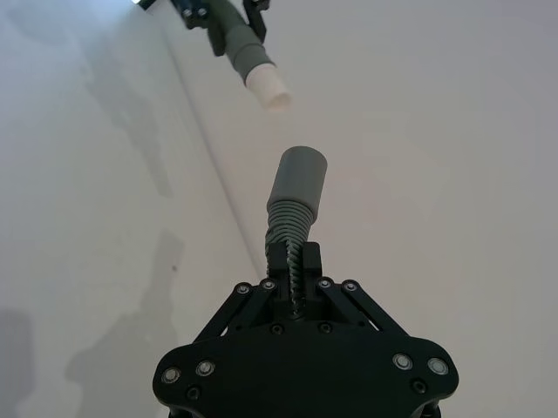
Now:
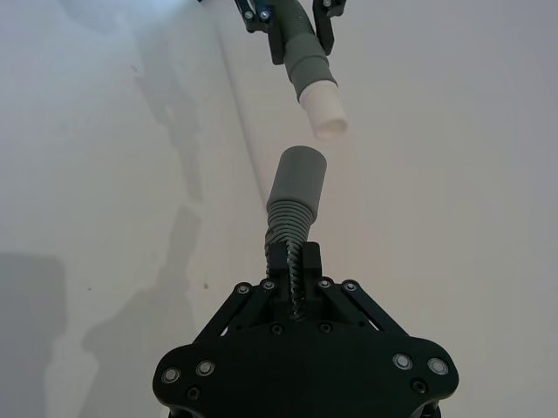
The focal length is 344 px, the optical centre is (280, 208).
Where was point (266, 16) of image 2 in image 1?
[203, 12]
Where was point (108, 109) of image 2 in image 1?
[61, 111]
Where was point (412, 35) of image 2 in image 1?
[346, 33]
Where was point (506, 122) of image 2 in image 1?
[433, 104]
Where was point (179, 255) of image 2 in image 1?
[142, 244]
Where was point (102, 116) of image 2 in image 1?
[55, 117]
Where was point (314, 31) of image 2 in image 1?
[247, 24]
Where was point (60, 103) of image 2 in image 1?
[11, 105]
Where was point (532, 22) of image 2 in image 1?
[444, 18]
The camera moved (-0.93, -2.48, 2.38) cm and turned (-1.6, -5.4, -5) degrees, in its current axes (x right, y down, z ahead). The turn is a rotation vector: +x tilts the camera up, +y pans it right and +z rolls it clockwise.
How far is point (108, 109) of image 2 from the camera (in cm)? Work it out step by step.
Same point in image 1: (61, 111)
Lens distortion: small
Without the rotation = (61, 111) rotated by (1.6, 5.4, 5) degrees = (111, 89)
Shift in y = 89 − 109 = -20 px
Pixels from centre = 89 − 208 = -119 px
Depth = (focal length × move down − pixels from centre × move ahead) ÷ shift = (344 × (-2.48) − (-119) × 2.38) ÷ (-20) = (-853.12 − (-283.22)) ÷ (-20) = -569.9 ÷ (-20) = 28.5 cm
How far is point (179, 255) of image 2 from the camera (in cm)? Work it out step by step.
Same point in image 1: (142, 244)
Lens distortion: small
Without the rotation = (142, 244) rotated by (1.6, 5.4, 5) degrees = (176, 223)
Shift in y = 223 − 255 = -32 px
Pixels from centre = 223 − 208 = 15 px
Depth = (focal length × move down − pixels from centre × move ahead) ÷ shift = (344 × (-2.48) − 15 × 2.38) ÷ (-32) = (-853.12 − 35.7) ÷ (-32) = -888.82 ÷ (-32) = 27.8 cm
